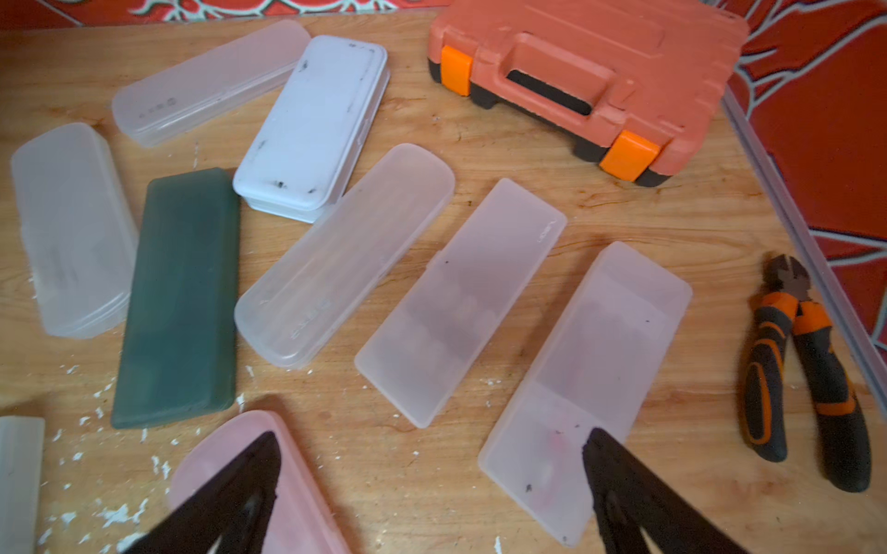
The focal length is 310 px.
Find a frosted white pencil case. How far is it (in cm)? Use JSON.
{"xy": [297, 166], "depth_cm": 28.5}
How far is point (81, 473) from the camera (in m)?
0.223
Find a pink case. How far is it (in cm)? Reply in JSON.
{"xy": [303, 532], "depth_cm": 20.2}
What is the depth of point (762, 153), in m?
0.378
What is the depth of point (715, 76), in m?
0.281
